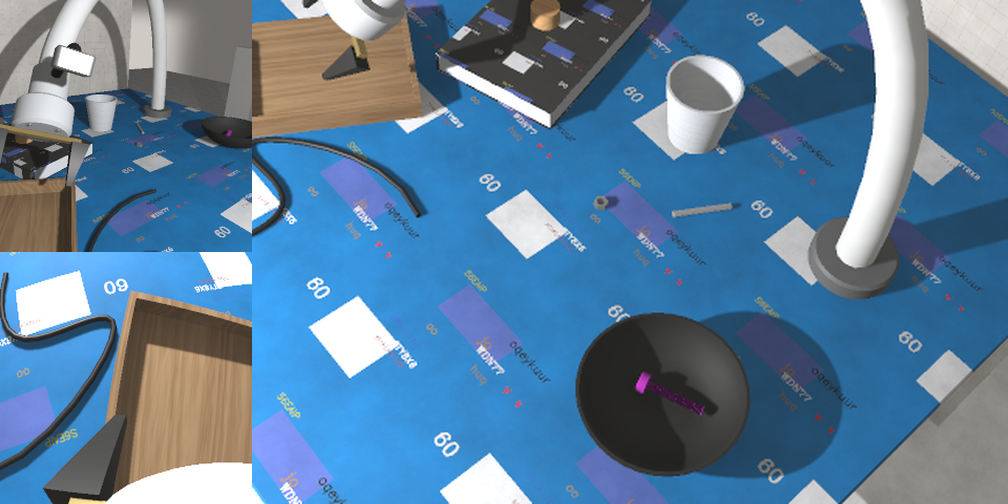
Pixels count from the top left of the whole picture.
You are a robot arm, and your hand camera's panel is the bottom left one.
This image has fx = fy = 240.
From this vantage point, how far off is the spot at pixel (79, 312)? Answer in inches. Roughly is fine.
9 in
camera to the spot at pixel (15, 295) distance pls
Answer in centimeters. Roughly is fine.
22 cm
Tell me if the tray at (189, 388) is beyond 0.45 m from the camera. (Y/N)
N
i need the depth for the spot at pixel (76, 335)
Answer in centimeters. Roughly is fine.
22 cm
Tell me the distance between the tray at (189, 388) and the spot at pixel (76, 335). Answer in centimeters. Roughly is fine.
11 cm
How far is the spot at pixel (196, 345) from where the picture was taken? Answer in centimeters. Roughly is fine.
22 cm
